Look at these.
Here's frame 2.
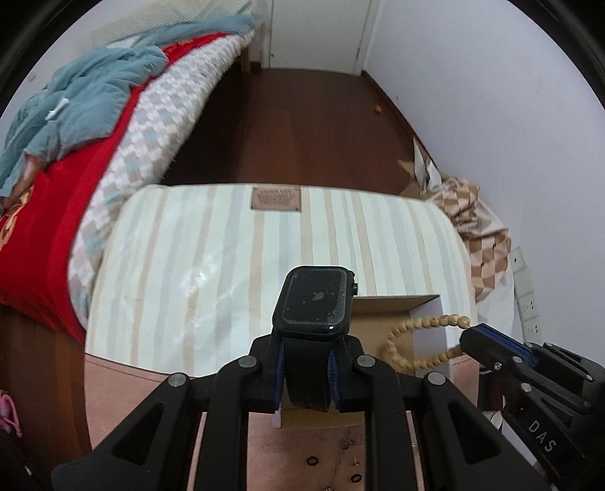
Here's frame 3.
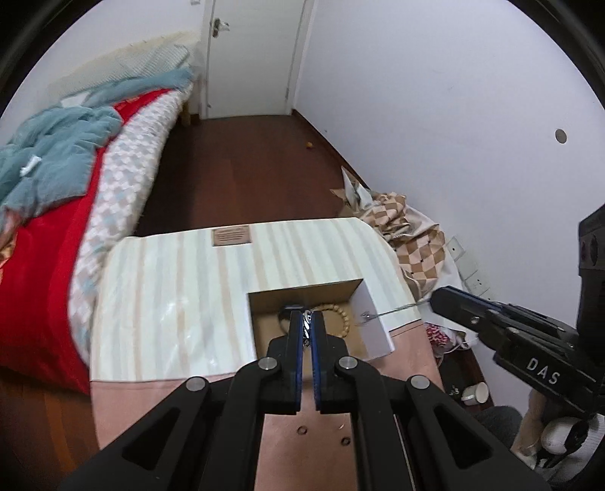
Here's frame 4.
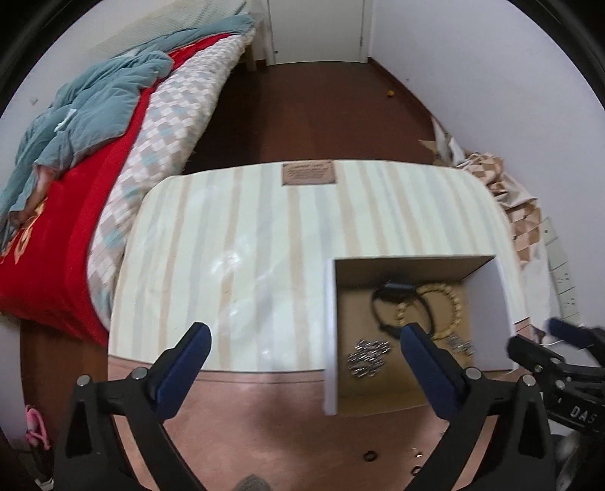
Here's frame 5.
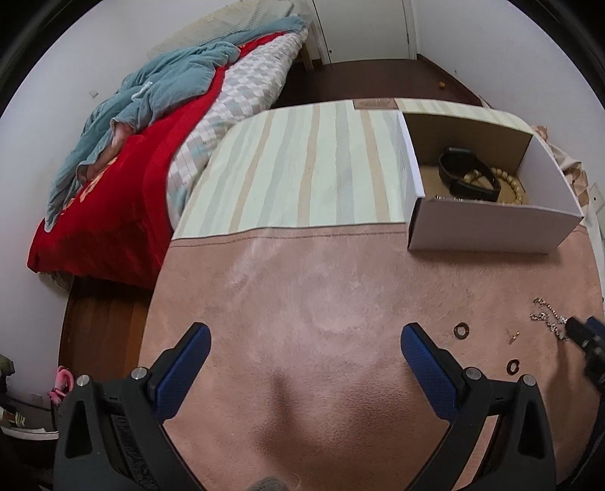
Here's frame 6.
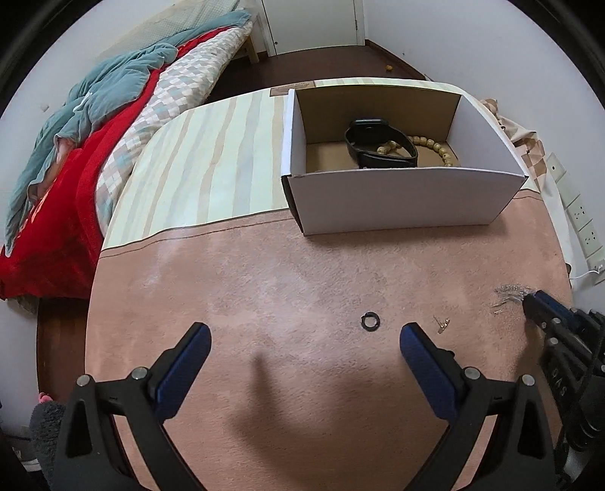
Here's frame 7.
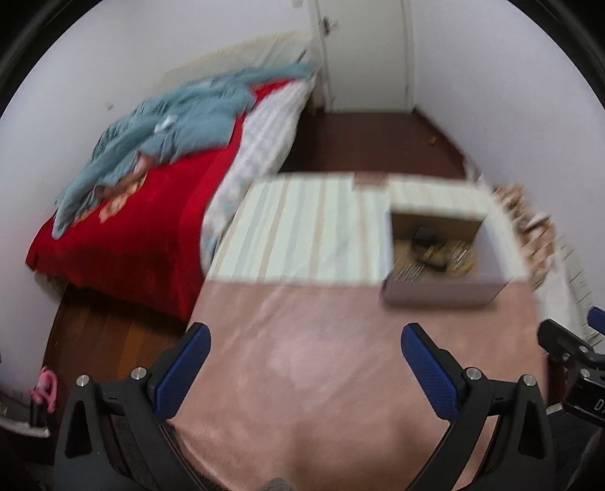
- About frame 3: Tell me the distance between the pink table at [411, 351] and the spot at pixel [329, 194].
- ~1126 mm
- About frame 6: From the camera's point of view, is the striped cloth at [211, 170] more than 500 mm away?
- no
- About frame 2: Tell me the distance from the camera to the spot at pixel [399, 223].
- It's about 344 mm away.
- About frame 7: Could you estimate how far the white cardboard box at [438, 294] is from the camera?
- Maybe 265 mm.
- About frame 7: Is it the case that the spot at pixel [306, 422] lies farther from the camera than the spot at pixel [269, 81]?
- no
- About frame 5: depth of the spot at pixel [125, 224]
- Roughly 349 mm.
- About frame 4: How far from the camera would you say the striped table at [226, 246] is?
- 269 mm.
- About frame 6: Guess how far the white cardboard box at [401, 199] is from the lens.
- Depth: 143 mm.
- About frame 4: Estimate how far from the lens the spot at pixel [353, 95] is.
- 1239 mm from the camera.
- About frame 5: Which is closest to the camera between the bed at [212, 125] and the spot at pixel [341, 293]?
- The spot at pixel [341, 293], it seems.
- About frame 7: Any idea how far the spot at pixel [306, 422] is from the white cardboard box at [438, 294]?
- Estimated: 232 mm.
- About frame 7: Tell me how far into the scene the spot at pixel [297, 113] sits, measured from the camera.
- About 989 mm.
